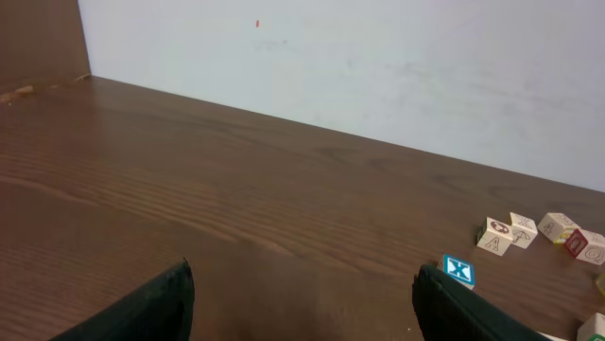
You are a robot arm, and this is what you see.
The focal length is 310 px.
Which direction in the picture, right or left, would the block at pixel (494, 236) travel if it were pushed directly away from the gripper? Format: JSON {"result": "right"}
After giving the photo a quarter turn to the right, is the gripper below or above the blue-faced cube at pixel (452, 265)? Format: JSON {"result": "above"}
